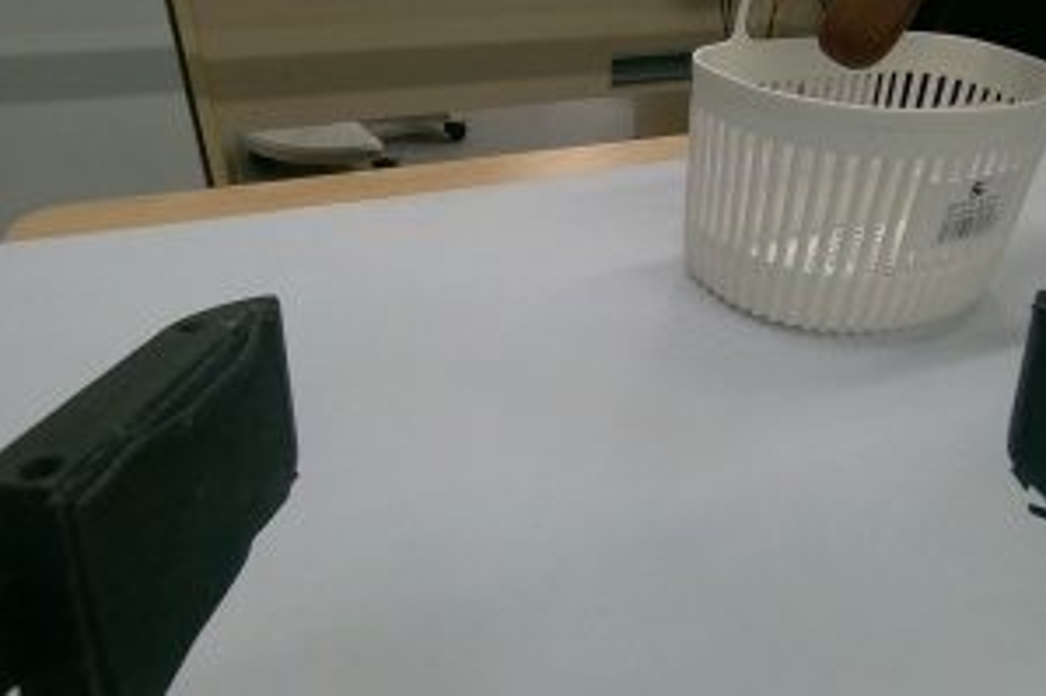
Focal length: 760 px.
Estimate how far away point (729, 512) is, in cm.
23.4
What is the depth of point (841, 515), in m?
0.233
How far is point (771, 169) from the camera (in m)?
0.295
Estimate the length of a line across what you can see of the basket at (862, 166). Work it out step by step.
Actual span ≈ 15.0 cm
Edge pixels: (698, 49), (1002, 243)
Span in the image = √((1002 - 698)² + (243 - 49)²) = 361 px
